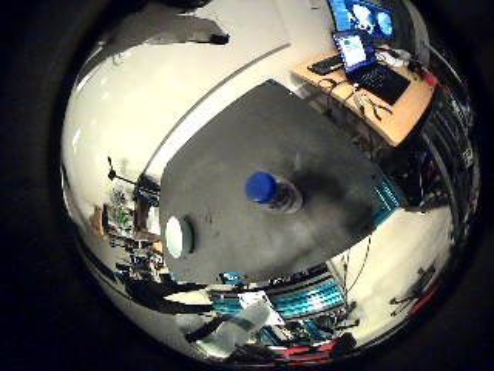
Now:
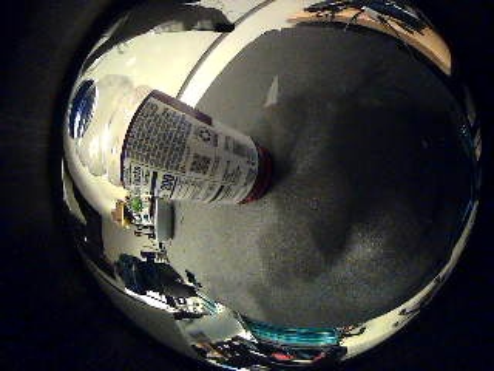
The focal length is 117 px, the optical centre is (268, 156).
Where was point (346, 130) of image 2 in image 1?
[327, 186]
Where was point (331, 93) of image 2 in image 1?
[323, 171]
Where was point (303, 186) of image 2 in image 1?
[315, 203]
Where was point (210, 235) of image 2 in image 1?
[265, 234]
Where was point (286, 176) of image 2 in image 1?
[308, 201]
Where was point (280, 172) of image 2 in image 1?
[306, 199]
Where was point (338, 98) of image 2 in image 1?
[326, 173]
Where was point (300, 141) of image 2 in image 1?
[312, 188]
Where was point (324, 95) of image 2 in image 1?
[321, 171]
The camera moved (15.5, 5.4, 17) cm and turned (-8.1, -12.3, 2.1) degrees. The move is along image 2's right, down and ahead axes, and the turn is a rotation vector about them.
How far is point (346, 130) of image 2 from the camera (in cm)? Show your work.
Match in image 1: (327, 186)
Lens distortion: too large to triangulate
Estimated depth ≈ 7.9 cm
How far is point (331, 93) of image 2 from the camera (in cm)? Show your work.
Match in image 1: (323, 171)
Lens distortion: too large to triangulate
Estimated depth ≈ 9.7 cm
